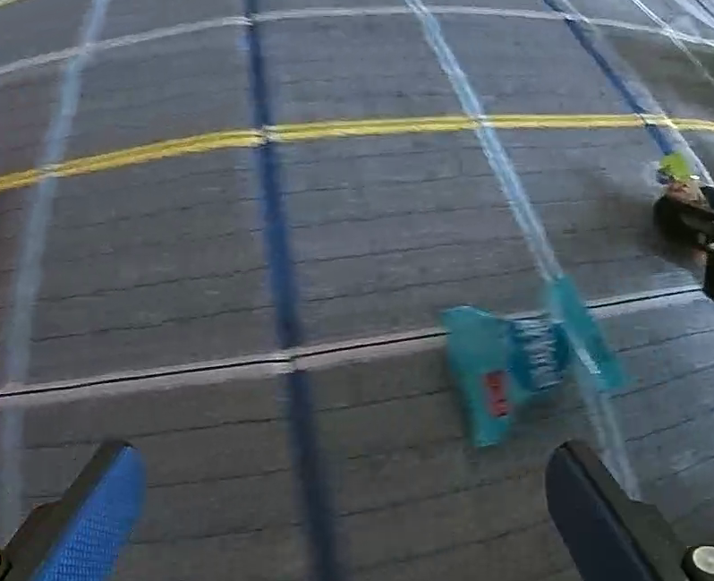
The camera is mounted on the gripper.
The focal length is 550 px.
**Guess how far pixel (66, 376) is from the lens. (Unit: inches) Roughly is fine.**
approx. 7 in

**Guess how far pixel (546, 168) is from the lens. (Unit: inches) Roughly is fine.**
approx. 10 in

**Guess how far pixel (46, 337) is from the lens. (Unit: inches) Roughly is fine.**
approx. 7 in

